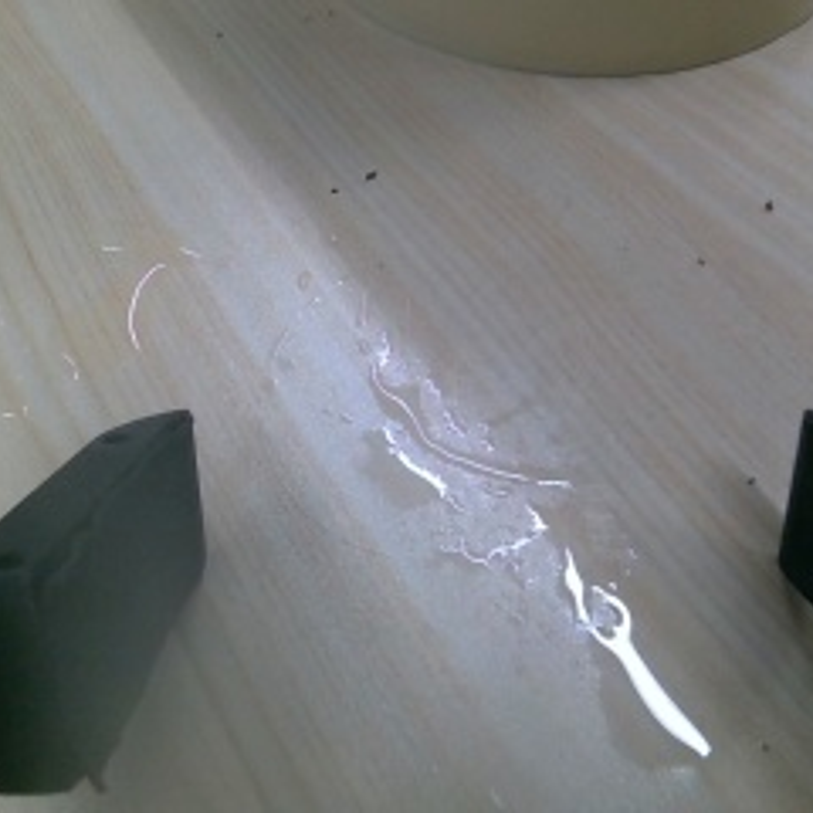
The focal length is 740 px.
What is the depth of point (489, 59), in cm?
15.2
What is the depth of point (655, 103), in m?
0.15
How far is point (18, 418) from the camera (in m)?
0.11
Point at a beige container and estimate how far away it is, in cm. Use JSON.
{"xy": [594, 38], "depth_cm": 14.4}
